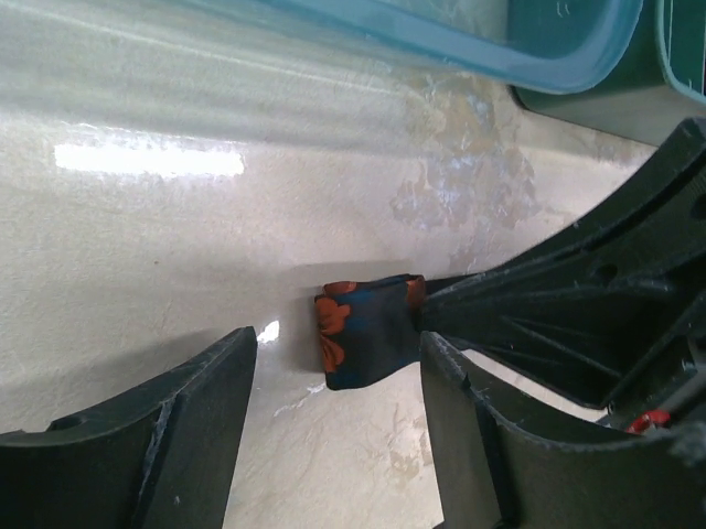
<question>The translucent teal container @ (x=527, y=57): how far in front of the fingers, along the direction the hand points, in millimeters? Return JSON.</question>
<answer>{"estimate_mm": 71}</answer>
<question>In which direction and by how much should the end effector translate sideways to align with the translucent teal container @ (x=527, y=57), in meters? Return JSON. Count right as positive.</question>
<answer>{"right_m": 0.067}</answer>
